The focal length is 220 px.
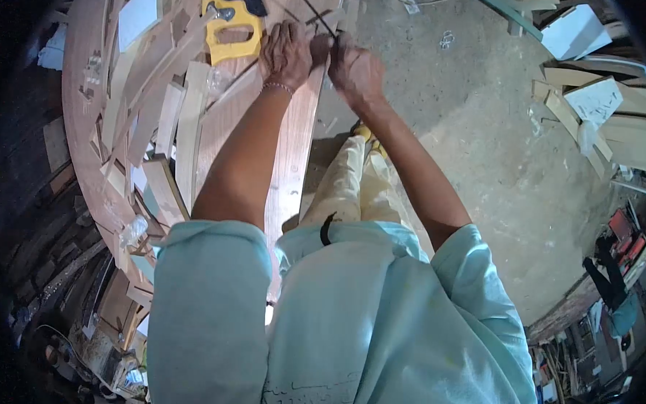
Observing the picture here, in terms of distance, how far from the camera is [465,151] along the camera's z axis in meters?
1.024

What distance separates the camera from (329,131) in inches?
44.09

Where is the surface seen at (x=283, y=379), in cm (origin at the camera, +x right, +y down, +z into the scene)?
(-2.9, 12.0, 11.5)

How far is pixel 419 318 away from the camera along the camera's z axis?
174mm

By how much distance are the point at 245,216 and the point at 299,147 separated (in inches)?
8.98

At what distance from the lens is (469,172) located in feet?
3.589

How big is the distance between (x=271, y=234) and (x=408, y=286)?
1.184ft

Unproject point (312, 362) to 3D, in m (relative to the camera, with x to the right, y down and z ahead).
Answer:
(-0.009, 0.114, 0.130)

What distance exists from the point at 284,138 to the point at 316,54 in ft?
0.514

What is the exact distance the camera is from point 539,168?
0.933 m

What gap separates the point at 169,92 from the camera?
0.305 m

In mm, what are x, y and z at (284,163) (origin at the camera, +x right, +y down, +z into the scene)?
(-72, -72, 405)

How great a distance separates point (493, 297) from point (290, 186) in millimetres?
381

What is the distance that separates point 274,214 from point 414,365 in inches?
15.94

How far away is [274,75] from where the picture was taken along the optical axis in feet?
0.929

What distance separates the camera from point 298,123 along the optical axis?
359 mm

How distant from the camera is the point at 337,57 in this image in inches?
9.58
